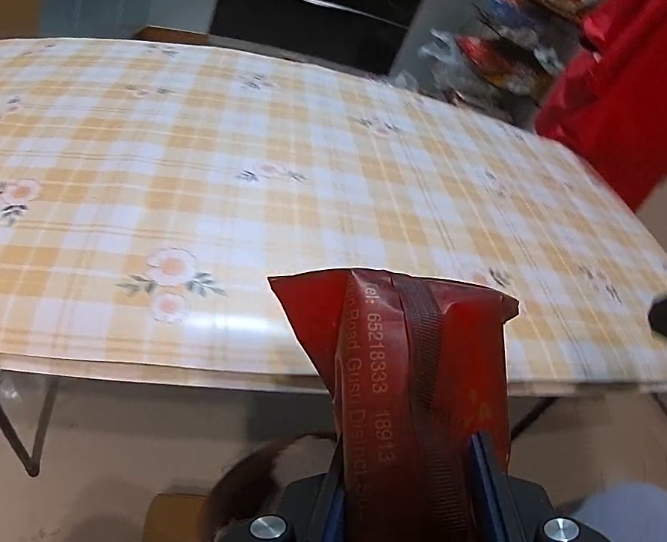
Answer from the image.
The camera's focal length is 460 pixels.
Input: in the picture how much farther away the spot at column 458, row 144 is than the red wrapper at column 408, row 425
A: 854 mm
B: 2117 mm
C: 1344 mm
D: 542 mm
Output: D: 542 mm
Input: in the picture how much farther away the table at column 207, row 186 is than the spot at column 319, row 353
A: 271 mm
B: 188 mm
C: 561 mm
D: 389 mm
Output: A: 271 mm
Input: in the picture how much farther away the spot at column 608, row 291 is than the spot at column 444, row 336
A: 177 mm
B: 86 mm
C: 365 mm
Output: C: 365 mm
